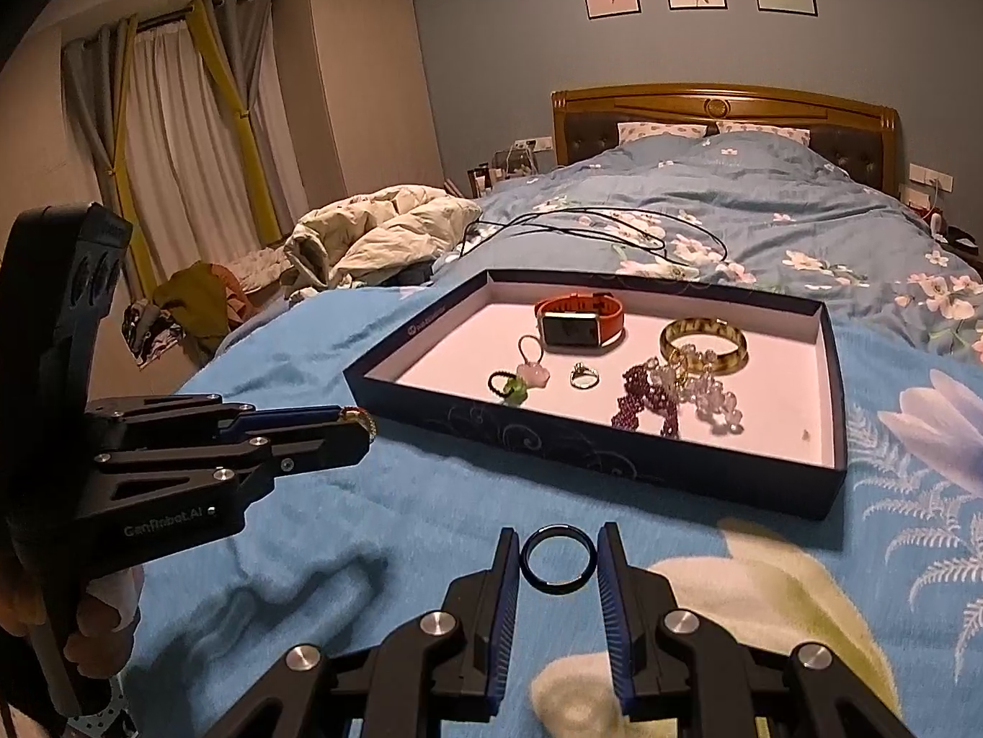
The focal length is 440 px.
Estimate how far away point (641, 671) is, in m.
0.066
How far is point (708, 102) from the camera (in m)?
1.614
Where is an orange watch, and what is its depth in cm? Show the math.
Location: (571, 318)
Opposite edges: (537, 322), (624, 319)
Size in pixels = sqrt((624 - 537)^2 + (322 - 319)^2) = 87 px
Real size ≈ 6.3 cm
Depth = focal length * real size / size in pixels = 440 * 6.3 / 87 = 31.9 cm
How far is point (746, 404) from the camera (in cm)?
24.5
